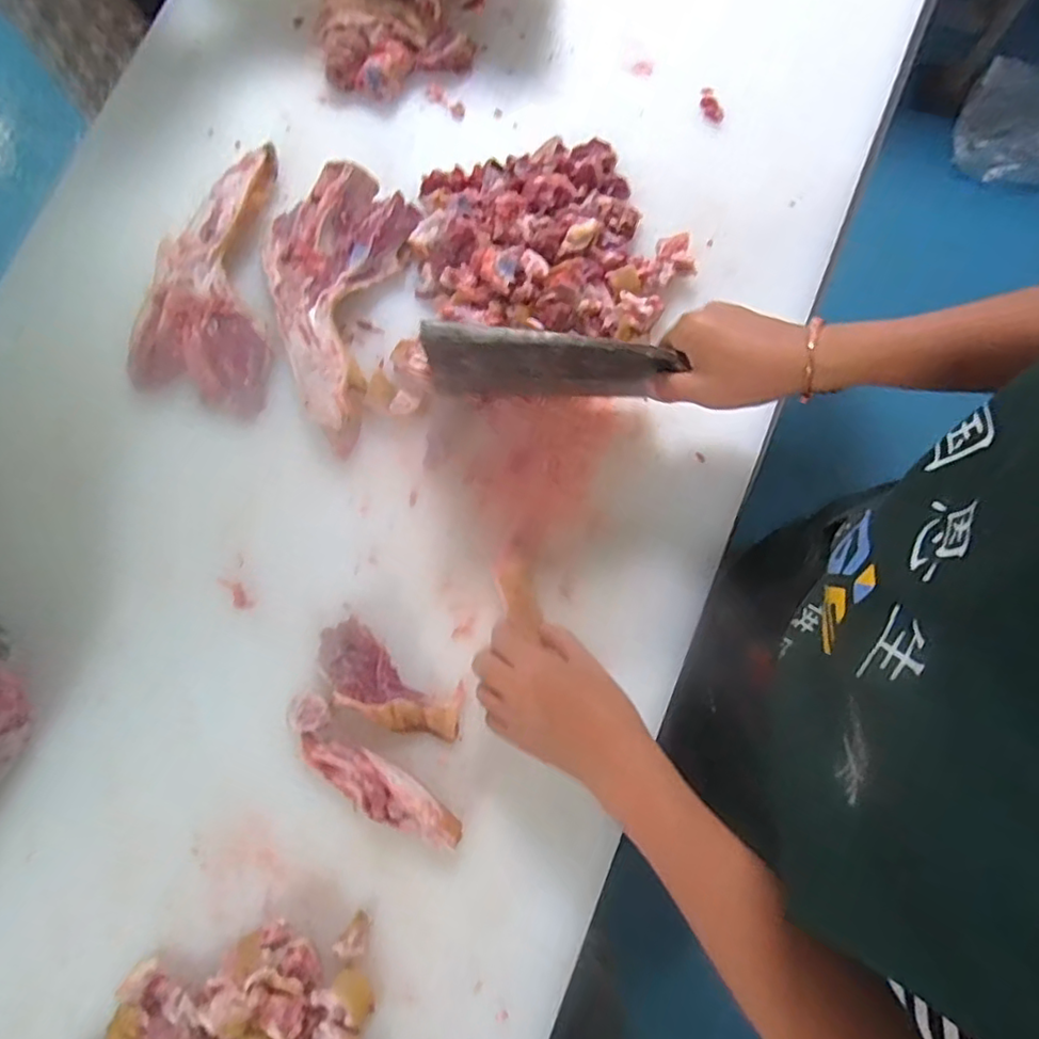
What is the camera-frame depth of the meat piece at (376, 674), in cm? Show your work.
Edge pixels: (320, 644), (459, 732)
True size parallel to the image plane ≈ 14.5 cm
Size in the image = √((459 − 320)² + (732 − 644)²) = 165 px
Focal length ≈ 640 px
Distance = focal length × true size / size in the image = 640 × 14.5 / 165 = 56.2 cm
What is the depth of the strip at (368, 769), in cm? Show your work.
Edge pixels: (291, 707), (453, 847)
True size parallel to the image plane ≈ 18.4 cm
Size in the image = √((453 − 291)² + (847 − 707)²) = 214 px
Distance = focal length × true size / size in the image = 640 × 18.4 / 214 = 55.0 cm
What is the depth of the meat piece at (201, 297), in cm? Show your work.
Edge pixels: (250, 150), (243, 417)
True size parallel to the image plane ≈ 26.7 cm
Size in the image = √((250 − 243)² + (417 − 150)²) = 267 px
Distance = focal length × true size / size in the image = 640 × 26.7 / 267 = 64.0 cm
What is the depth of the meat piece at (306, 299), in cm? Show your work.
Edge pixels: (328, 162), (345, 454)
True size parallel to the image plane ≈ 28.4 cm
Size in the image = √((345 − 328)² + (454 − 162)²) = 292 px
Distance = focal length × true size / size in the image = 640 × 28.4 / 292 = 62.2 cm
